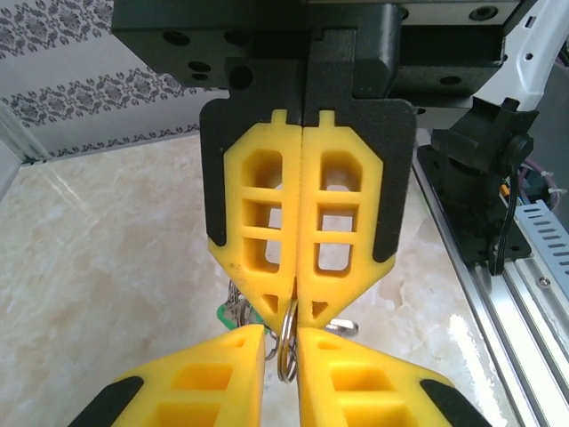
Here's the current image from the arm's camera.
Is point column 356, row 394 in front of point column 483, row 162, as seen from the camera?
A) No
B) Yes
B) Yes
Do you think point column 441, row 268 or point column 537, row 28 is closer to the camera?
A) point column 537, row 28
B) point column 441, row 268
A) point column 537, row 28
Point column 24, row 286 is how far from the camera?
A) 1005mm
B) 487mm
C) 236mm
B) 487mm
